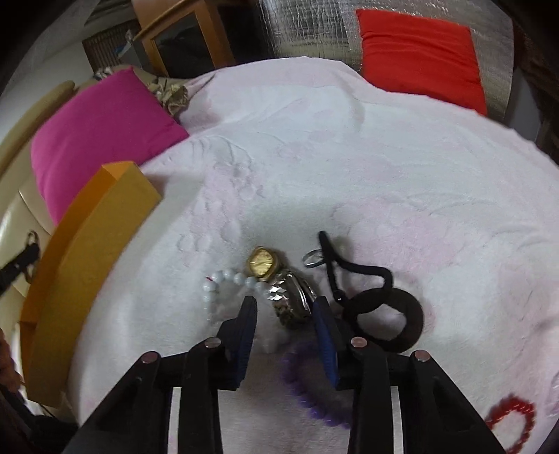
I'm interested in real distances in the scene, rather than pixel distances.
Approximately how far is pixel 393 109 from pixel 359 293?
313 mm

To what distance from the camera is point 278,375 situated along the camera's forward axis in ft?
0.351

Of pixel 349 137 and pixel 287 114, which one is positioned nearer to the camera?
pixel 349 137

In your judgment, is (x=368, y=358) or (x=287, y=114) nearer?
(x=368, y=358)

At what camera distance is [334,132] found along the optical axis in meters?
0.234

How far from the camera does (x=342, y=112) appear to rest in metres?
0.260

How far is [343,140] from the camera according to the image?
0.218 metres

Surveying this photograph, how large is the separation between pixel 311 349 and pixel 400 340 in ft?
0.166

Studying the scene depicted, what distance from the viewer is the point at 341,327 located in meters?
0.086

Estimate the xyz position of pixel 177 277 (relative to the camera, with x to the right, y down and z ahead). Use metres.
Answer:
(-0.087, 0.026, 0.161)

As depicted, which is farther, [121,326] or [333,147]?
[333,147]

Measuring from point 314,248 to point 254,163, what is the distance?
13.2cm

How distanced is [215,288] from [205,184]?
12.7 centimetres

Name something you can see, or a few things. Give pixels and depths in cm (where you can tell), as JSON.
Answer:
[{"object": "black hair tie", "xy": [401, 314]}, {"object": "gold-faced watch", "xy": [262, 263], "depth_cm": 14.5}, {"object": "purple bead bracelet", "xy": [304, 394]}, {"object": "red bead bracelet", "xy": [514, 419]}, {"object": "red cushion", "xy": [419, 52]}, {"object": "small ring", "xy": [312, 258]}]

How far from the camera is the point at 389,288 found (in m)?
0.114

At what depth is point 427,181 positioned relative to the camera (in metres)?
0.157

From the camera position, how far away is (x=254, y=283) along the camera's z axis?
145 millimetres

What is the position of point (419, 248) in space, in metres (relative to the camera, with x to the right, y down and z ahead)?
(0.093, 0.002, 0.125)
